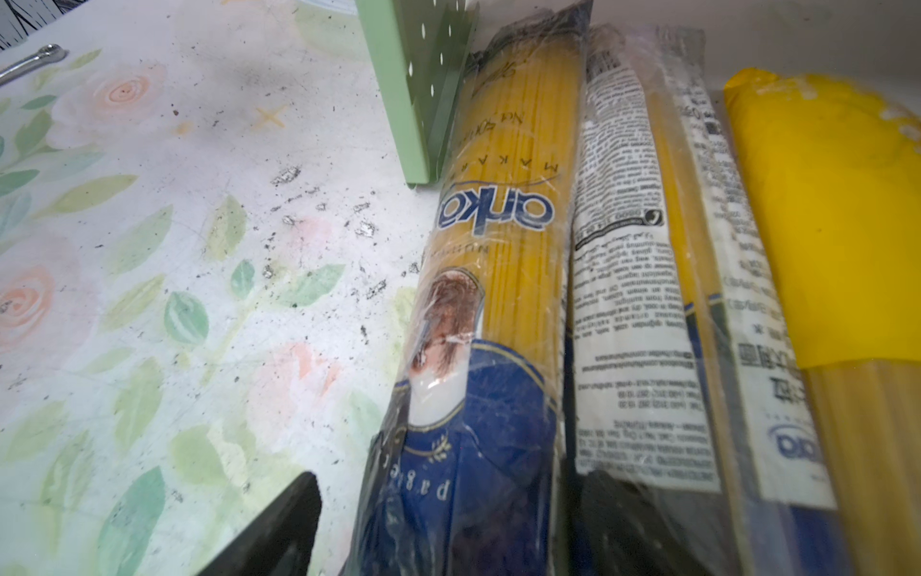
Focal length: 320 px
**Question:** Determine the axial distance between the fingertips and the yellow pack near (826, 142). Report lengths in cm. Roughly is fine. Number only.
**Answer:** 9

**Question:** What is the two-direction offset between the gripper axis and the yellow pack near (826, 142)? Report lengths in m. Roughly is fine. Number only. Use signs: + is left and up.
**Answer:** -0.16, 0.08

